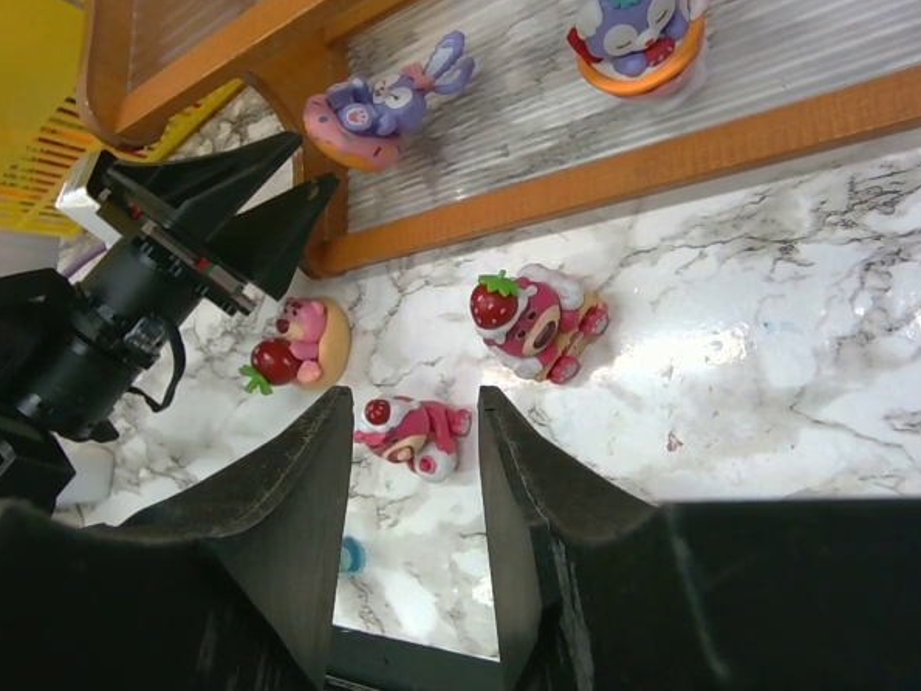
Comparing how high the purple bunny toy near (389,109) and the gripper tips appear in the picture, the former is higher.
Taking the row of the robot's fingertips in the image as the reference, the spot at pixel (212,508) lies below it.
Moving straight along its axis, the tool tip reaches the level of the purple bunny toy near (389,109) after 0.229 m.
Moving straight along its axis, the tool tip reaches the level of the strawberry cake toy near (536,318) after 0.094 m.
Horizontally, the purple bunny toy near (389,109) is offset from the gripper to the left.
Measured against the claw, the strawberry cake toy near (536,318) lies right.
